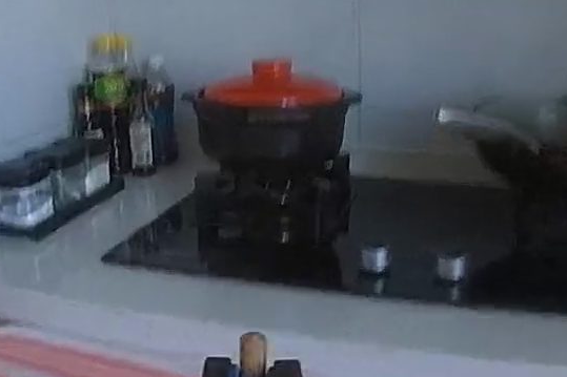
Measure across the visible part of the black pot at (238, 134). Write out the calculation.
True size ≈ 19.7 cm
Edges: (198, 129), (343, 130)
Apparent size = √((343 − 198)² + (130 − 129)²) = 145 px
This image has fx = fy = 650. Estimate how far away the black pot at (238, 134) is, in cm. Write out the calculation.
Depth = focal length × true size ÷ apparent size = 650 × 19.7 ÷ 145 = 88.3 cm
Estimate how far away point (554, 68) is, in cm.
96.9
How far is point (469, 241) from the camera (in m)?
0.80
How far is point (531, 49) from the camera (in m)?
0.97
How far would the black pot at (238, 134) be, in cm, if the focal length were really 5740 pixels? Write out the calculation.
Depth = focal length × true size ÷ apparent size = 5740 × 19.7 ÷ 145 = 779.8 cm
